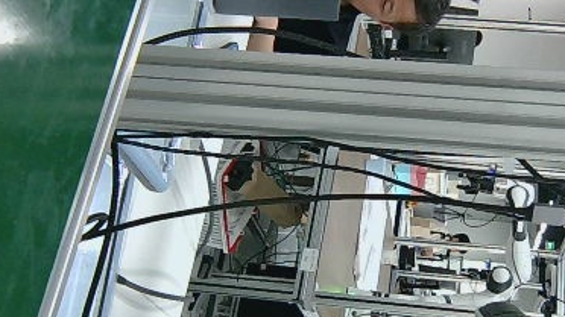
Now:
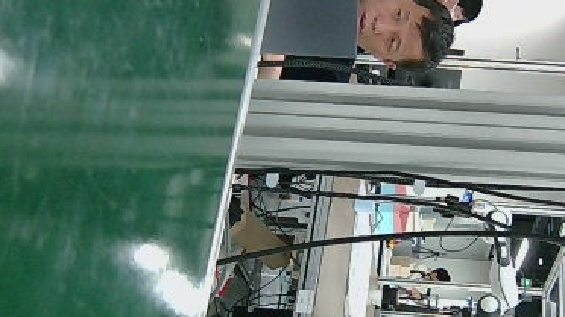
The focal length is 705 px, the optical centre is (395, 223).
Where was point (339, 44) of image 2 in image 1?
[320, 6]
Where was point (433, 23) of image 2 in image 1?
out of view
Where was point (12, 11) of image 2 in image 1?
out of view
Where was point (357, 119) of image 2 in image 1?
[271, 83]
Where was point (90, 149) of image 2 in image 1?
out of view
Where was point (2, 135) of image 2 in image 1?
out of view
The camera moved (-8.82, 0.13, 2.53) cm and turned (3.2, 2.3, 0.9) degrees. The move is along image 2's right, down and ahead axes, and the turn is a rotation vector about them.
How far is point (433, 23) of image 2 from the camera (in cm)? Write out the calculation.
In image 1: out of view, so can't triangulate
Depth by eye ≈ 163.5 cm
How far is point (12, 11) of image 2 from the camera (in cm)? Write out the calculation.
In image 1: out of view, so can't triangulate
Depth by eye ≈ 14.8 cm
